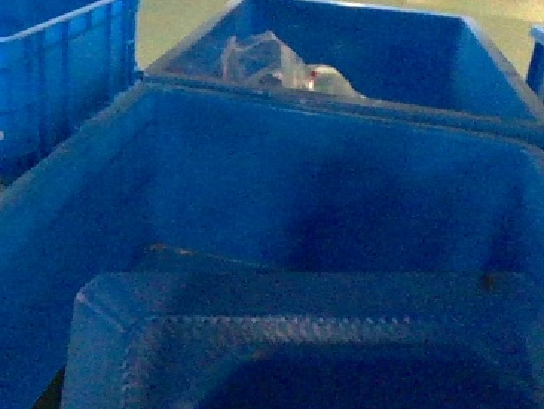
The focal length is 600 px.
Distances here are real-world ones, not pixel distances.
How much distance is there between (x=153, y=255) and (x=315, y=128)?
0.613 ft

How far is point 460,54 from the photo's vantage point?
0.84m

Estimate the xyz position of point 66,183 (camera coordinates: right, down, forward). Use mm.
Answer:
(-127, -13, 360)

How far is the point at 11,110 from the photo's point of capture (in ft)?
2.04

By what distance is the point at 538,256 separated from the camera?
38.9 cm

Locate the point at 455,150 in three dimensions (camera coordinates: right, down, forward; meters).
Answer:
(0.140, -0.041, 0.473)

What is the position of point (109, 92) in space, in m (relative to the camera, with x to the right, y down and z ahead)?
(-0.241, -0.165, 0.868)

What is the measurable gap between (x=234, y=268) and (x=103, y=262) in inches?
5.22

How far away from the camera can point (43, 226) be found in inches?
13.44

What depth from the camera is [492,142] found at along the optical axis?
0.47m

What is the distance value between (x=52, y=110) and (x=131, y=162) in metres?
0.29

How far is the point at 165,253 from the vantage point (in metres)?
0.55

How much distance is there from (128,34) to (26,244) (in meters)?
0.66

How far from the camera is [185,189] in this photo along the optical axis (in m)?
0.53

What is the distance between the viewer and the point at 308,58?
0.93 meters

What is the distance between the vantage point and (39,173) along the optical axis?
1.110 feet

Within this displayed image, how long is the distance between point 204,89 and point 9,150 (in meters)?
0.27
